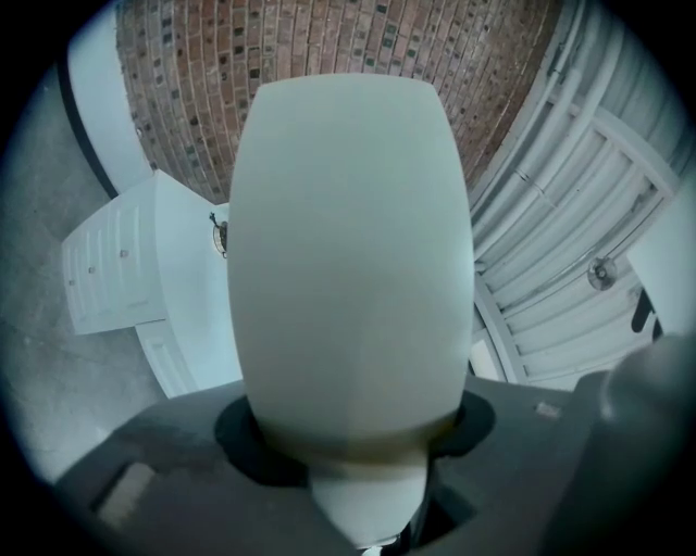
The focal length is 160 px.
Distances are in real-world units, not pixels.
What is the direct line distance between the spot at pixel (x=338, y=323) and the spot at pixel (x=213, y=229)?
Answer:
The distance of the spot at pixel (x=338, y=323) from the spot at pixel (x=213, y=229) is about 763 mm.
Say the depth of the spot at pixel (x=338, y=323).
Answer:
The distance from the camera to the spot at pixel (x=338, y=323) is 54 mm.
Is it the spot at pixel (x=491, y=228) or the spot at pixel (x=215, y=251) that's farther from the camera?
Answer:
Out of the spot at pixel (x=491, y=228) and the spot at pixel (x=215, y=251), the one further from the camera is the spot at pixel (x=491, y=228).
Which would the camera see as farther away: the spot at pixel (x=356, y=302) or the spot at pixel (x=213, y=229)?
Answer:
Comparing how far the spot at pixel (x=356, y=302) and the spot at pixel (x=213, y=229) are from the camera, the farther is the spot at pixel (x=213, y=229).
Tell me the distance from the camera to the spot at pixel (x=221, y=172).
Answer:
In this image, the depth of the spot at pixel (x=221, y=172) is roughly 601 mm.
